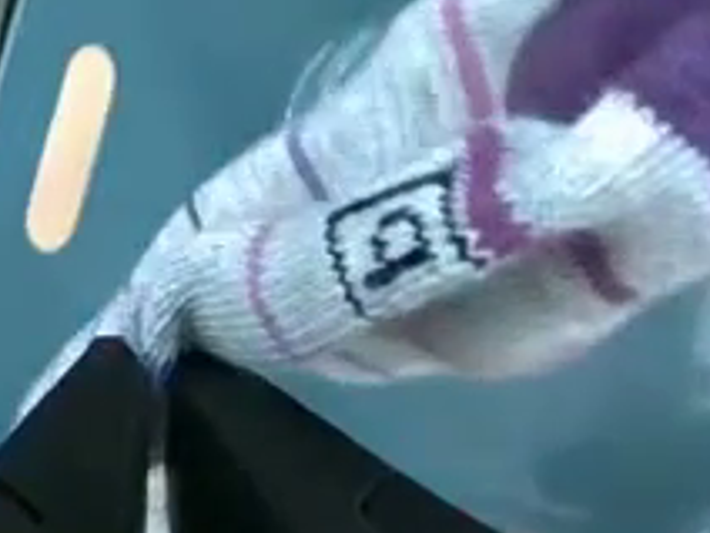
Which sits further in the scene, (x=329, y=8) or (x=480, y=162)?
(x=329, y=8)

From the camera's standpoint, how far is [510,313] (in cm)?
9.7

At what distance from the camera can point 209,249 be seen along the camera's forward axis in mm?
100

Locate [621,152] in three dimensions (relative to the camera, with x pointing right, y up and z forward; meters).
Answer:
(0.019, 0.009, 0.087)

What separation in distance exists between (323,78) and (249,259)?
28.6 cm

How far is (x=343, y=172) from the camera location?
0.329ft

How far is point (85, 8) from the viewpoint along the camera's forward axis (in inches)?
11.61

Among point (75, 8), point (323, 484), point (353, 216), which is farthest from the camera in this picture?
point (75, 8)

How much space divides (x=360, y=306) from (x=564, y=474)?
0.746 ft

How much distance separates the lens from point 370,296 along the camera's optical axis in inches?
3.70

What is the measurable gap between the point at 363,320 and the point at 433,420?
230 mm

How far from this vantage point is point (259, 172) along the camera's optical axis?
0.106 m

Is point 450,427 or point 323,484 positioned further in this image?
point 450,427

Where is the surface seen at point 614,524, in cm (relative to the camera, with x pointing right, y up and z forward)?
(6.3, -6.5, 30.4)

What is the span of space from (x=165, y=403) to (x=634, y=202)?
41 millimetres

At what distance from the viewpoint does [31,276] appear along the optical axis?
29.7 centimetres

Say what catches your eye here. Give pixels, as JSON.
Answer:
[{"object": "grey-and-purple knitted sock", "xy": [651, 82]}]

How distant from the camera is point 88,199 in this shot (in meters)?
0.311
